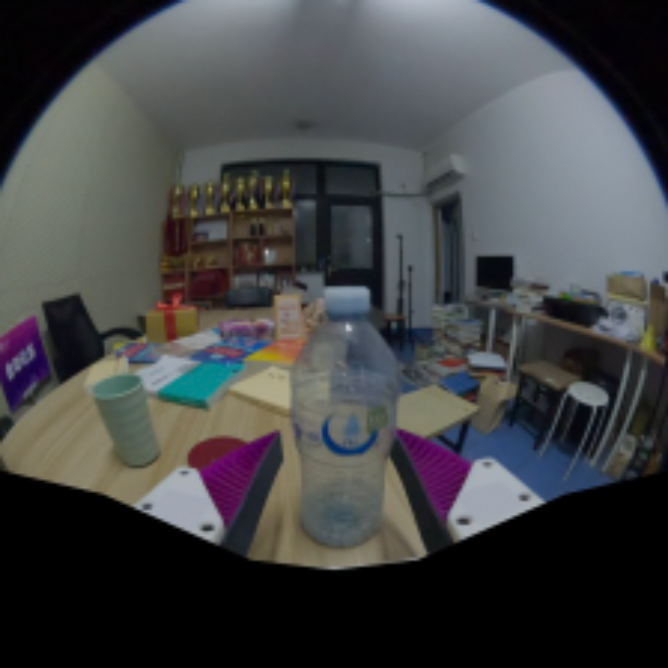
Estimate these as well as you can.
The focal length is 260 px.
If the robot picked up the pale green cup, it would carry it to the monitor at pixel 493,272 by moving it to the right in the frame.
Going from the pale green cup at pixel 120,401 to the bottle at pixel 347,383 in camera left/right, up/down and forward/back terms: 23.6 centimeters to the right, 4.9 centimeters up and 7.3 centimeters back.
Along the image's vertical axis, the pale green cup is displaced from the monitor in this direction: down.
the pale green cup is the destination; in depth from the camera, the monitor goes closer
